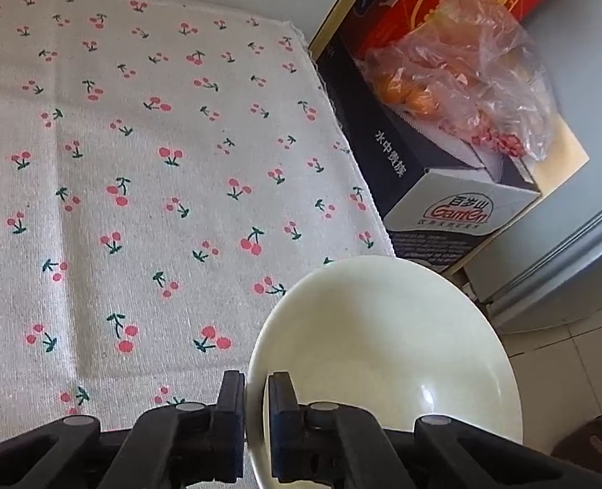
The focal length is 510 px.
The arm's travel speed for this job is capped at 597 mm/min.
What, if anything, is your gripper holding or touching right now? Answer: The gripper has the rim of a cream-white bowl between its fingers.
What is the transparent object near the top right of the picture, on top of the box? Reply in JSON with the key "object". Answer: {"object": "clear plastic bag with orange items inside"}
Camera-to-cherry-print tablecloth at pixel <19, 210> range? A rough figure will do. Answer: 221 mm
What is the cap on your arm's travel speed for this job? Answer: The arm's travel speed is capped at 597 mm/min.
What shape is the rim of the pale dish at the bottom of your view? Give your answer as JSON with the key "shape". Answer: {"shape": "round"}
